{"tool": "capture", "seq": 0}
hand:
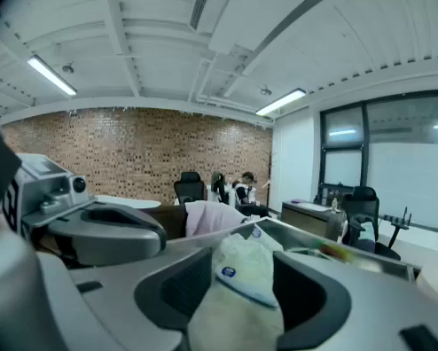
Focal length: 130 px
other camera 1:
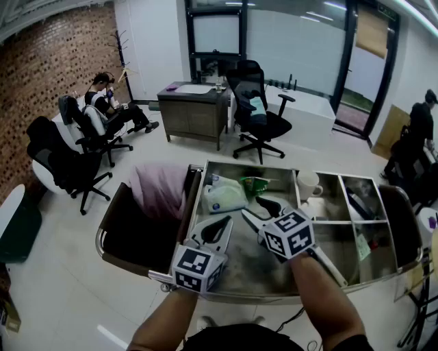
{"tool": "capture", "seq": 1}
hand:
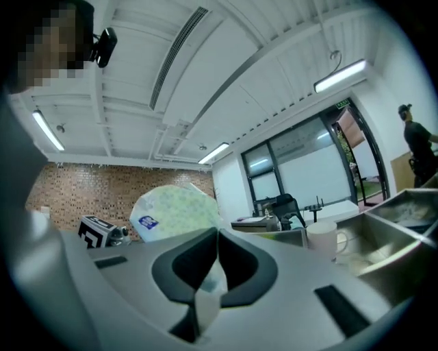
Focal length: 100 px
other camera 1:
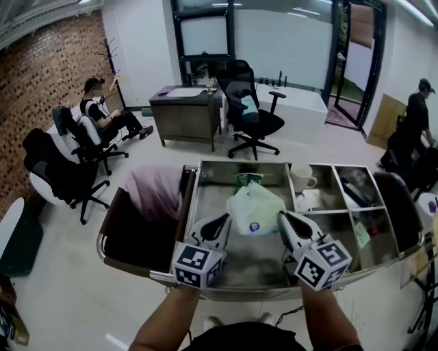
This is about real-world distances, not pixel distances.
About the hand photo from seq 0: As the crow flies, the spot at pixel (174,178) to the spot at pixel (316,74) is 12 feet.
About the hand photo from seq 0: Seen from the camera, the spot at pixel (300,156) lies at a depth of 8 feet.
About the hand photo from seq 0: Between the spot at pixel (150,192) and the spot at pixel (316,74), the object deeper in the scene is the spot at pixel (150,192).
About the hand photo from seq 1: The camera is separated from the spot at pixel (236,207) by 10 feet.
